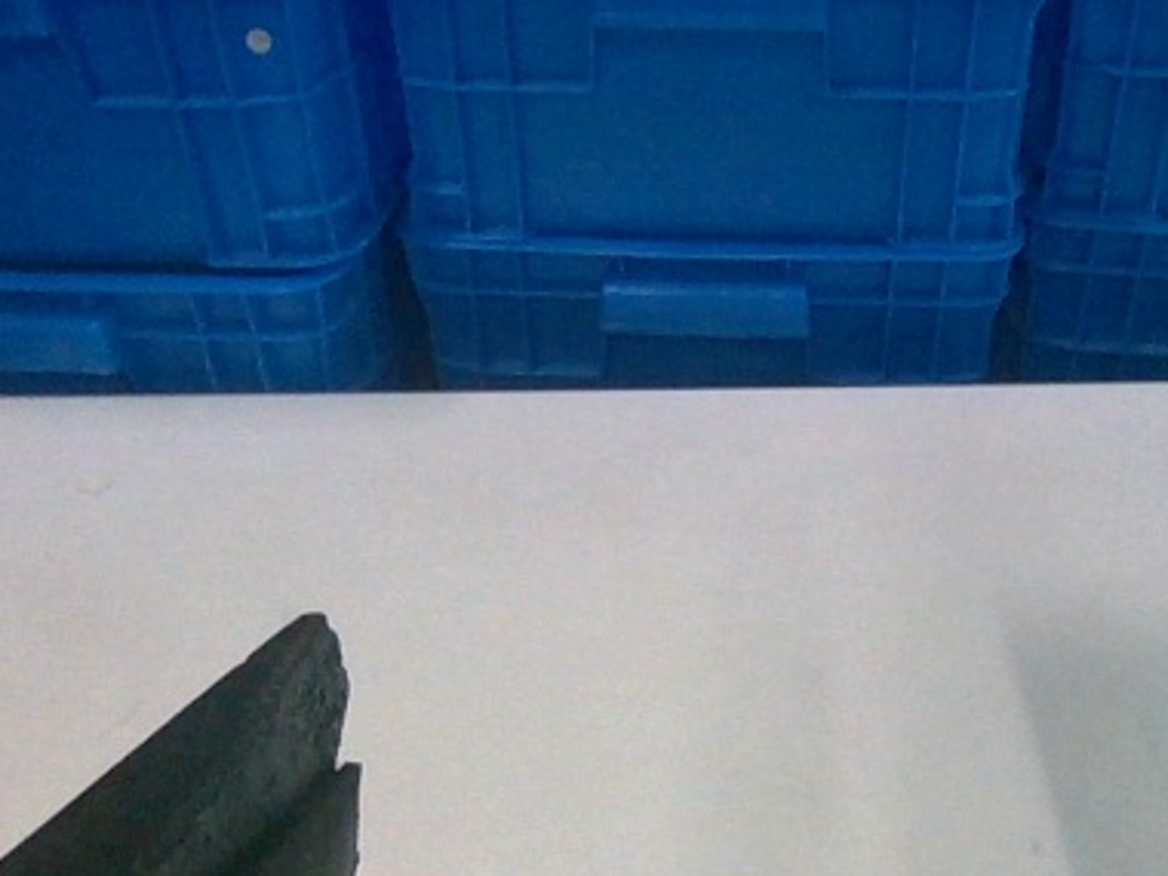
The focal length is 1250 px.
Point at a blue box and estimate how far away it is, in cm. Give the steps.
Position in the image: (776, 72)
Endpoints: (394, 18), (1034, 18)
Apparent span = 1034 − 394 = 640 px
Actual span ≈ 29.0 cm
Distance = focal length × actual span ÷ apparent span = 1250 × 29.0 ÷ 640 = 56.6 cm
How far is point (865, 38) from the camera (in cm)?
56.1
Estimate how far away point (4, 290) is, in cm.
57.8
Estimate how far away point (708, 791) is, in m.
0.392
